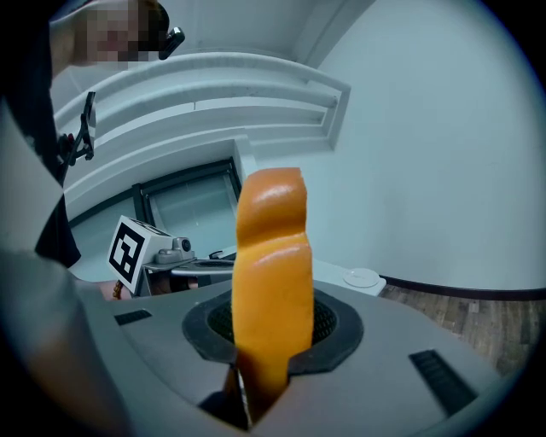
Q1. Tell me whether the plate seen at (x=362, y=276) is closer to the camera than point (x=363, y=265). (yes/no)
A1. Yes

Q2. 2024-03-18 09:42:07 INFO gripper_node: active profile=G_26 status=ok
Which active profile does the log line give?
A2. The active profile in the log line is G_26.

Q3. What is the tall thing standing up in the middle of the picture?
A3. An orange gripper finger

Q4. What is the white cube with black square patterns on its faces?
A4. It looks like a marker cube used for tracking.

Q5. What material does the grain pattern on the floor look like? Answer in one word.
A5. Wood

